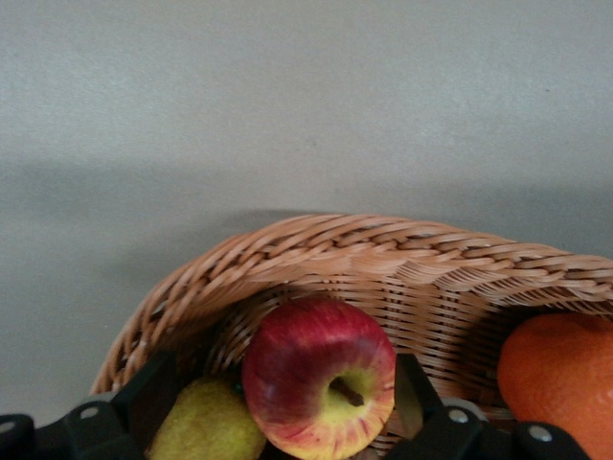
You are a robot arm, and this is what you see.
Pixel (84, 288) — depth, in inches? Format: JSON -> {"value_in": 8.8}
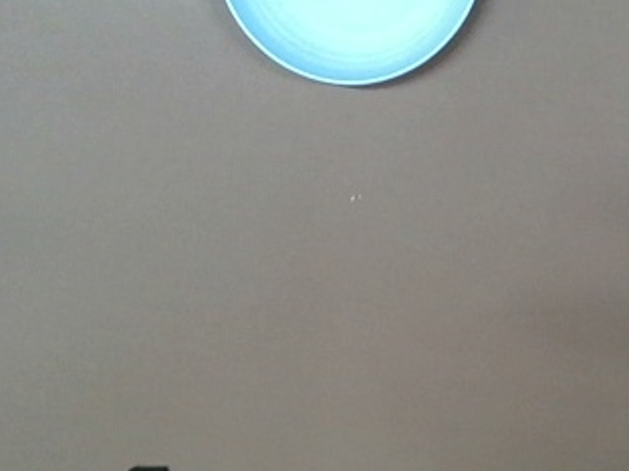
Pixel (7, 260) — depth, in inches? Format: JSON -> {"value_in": 28.0}
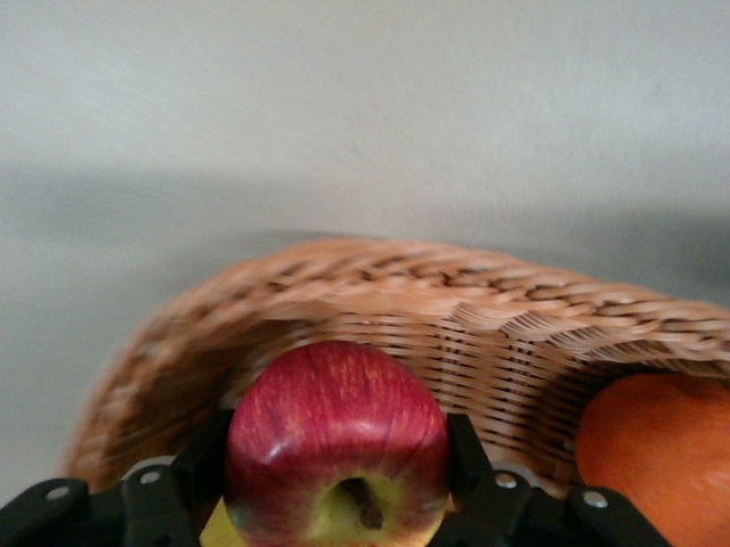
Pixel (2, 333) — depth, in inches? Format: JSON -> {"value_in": 8.7}
